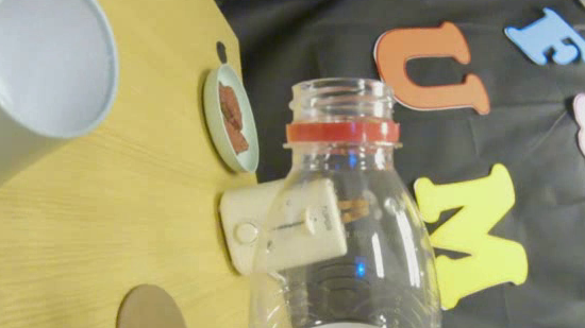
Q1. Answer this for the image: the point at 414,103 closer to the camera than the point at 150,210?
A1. nope

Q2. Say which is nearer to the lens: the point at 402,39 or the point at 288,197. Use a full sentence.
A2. In the depth comparison of the point at 402,39 and the point at 288,197, the closer one is the point at 288,197.

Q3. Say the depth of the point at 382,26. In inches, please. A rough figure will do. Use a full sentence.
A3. The estimated depth of the point at 382,26 from the camera is 36 in.

